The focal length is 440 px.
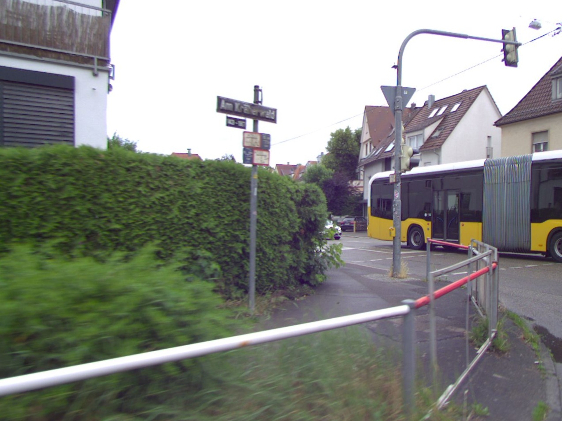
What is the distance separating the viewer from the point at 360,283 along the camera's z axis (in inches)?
323

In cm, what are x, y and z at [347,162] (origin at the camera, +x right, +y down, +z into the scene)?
(1015, -713, 6620)

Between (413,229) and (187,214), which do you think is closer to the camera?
(187,214)

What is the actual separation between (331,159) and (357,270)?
55.9 m

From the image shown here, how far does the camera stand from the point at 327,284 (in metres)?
8.16

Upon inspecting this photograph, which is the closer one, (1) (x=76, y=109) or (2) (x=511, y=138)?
(1) (x=76, y=109)

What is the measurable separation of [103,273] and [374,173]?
16656 mm

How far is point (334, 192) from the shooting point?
51.7 meters

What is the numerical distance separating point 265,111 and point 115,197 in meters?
2.08

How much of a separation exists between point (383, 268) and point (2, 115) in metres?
8.39

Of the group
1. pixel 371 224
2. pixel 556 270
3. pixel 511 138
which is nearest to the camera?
pixel 556 270

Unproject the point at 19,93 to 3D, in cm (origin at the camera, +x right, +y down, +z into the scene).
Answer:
(-472, -205, 854)

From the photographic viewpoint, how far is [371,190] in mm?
20462

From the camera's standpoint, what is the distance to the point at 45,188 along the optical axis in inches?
186

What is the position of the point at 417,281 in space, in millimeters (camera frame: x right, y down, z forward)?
(2857, 1435, 8896)

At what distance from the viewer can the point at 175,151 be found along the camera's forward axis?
19.7 ft

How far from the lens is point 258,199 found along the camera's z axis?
644 centimetres

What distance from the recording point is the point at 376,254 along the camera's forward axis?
15561 mm

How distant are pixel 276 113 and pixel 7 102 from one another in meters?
5.49

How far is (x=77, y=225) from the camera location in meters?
4.88

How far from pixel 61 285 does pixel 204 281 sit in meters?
2.08

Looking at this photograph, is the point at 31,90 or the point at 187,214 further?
the point at 31,90

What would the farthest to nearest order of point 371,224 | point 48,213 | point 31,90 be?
point 371,224
point 31,90
point 48,213
